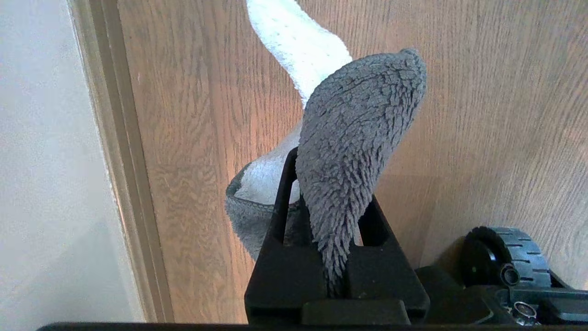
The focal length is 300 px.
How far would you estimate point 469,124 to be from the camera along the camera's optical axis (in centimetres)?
46.0

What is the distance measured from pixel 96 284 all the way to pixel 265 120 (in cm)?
40.0

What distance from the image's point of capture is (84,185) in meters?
0.458

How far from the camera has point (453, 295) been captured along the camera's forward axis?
1.376ft

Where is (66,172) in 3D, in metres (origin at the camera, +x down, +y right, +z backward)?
(0.002, -0.327, -0.428)

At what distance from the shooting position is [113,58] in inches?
17.37

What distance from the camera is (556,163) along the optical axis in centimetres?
47.4

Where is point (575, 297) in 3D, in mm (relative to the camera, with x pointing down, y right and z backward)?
(161, 361, -377)

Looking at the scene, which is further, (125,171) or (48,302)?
(125,171)

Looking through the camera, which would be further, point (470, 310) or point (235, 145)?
point (235, 145)

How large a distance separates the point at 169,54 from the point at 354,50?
276mm

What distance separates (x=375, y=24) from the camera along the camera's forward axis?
0.414m

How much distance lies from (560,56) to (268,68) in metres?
0.419

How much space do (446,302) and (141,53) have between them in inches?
22.49

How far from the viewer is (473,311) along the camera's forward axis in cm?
37.5

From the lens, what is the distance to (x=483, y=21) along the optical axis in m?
0.407

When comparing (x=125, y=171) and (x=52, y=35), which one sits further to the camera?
(x=125, y=171)

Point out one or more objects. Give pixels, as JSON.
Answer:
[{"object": "grey terry cloth", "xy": [359, 133]}]
